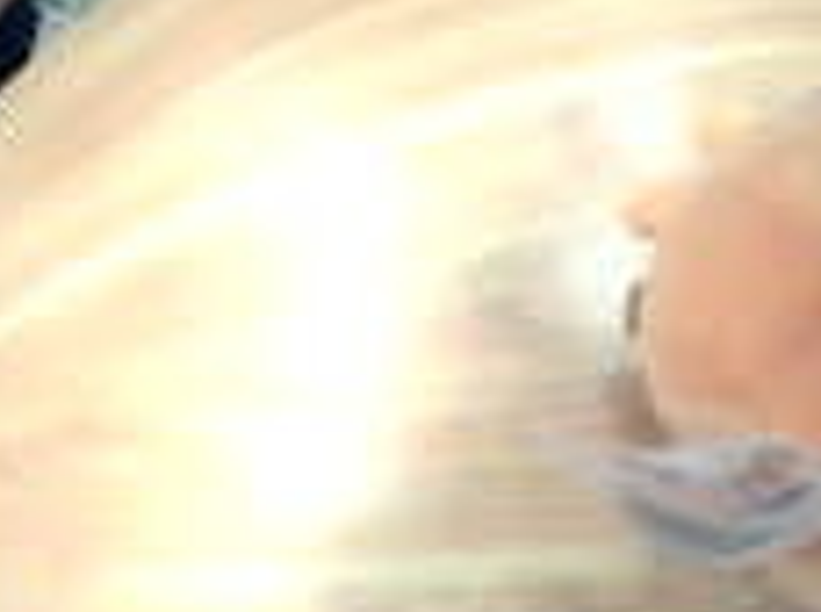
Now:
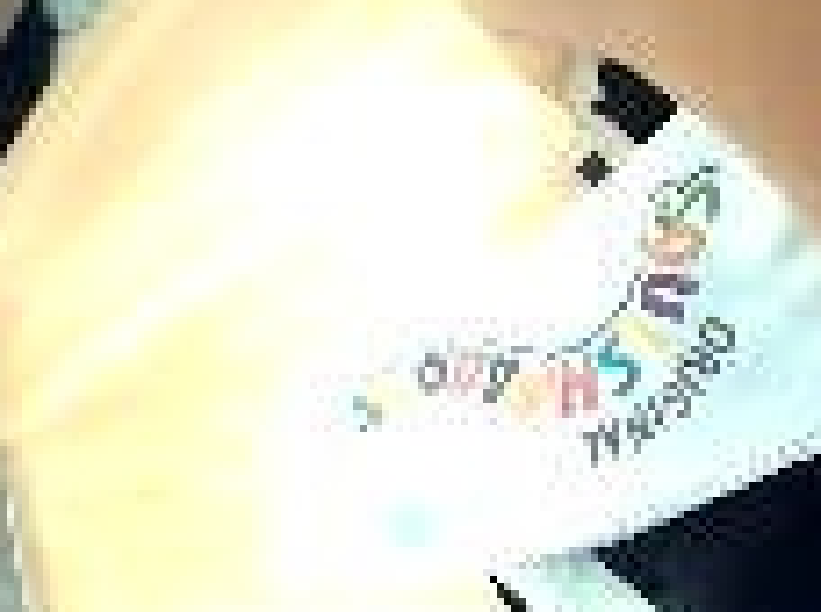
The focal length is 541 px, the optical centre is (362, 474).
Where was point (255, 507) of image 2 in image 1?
[227, 453]
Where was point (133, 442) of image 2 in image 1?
[82, 386]
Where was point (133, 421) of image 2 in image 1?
[88, 363]
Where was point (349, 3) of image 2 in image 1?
[416, 3]
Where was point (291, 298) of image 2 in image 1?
[311, 242]
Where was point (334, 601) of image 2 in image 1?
[310, 555]
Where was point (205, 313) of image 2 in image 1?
[204, 253]
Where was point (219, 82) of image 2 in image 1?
[264, 49]
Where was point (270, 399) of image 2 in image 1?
[267, 339]
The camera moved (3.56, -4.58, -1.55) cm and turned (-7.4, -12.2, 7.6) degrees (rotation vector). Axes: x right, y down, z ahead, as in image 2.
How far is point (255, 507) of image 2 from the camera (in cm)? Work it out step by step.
Same point in image 1: (227, 453)
Lens distortion: small
With the camera's turn undone = (227, 453) rotated by (7.4, 12.2, -7.6) degrees = (338, 394)
Disparity in y = 394 - 507 = -113 px
Pixels from centre = 394 - 474 = -80 px
Depth = (focal length * move down - pixels from centre * move ahead) / disparity = (541 * (-4.58) - (-80) * (-1.55)) / (-113) = (-2477.78 - 124) / (-113) = -2601.78 / (-113) = 23.0 cm
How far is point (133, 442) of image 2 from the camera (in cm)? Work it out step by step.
Same point in image 1: (82, 386)
Lens distortion: too large to triangulate
Estimated depth ≈ 29.1 cm
